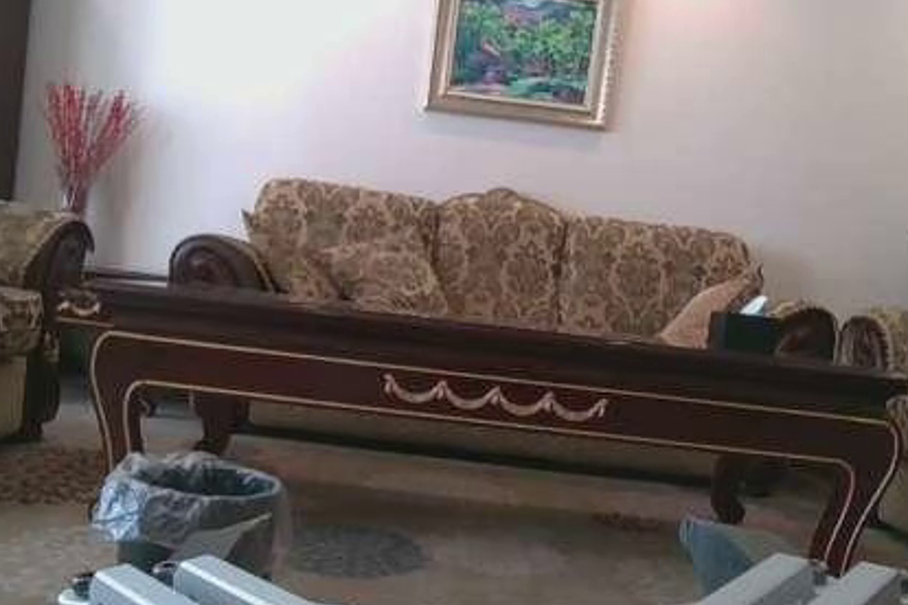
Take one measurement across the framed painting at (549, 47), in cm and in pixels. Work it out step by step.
Real size: about 78.4 cm
Endpoints: (437, 34), (616, 56)
Size in the image = sqrt((616 - 437)^2 + (56 - 34)^2) = 180 px
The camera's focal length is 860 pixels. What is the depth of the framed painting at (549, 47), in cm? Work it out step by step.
Depth = focal length * real size / size in the image = 860 * 78.4 / 180 = 374.6 cm
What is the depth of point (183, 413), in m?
3.054
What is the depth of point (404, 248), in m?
3.412
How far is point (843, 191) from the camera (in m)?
3.766
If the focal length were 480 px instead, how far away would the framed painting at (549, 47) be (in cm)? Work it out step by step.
Depth = focal length * real size / size in the image = 480 * 78.4 / 180 = 209.1 cm
